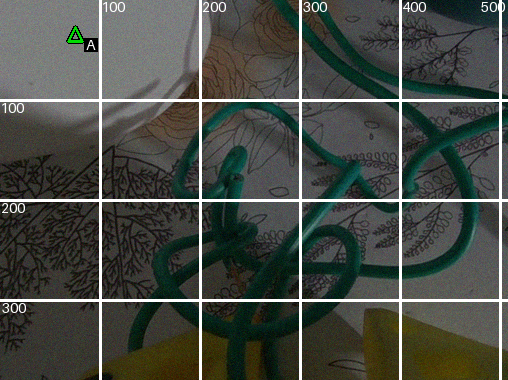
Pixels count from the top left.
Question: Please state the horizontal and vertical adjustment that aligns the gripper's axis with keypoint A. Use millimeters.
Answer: left by 43 / up by 68

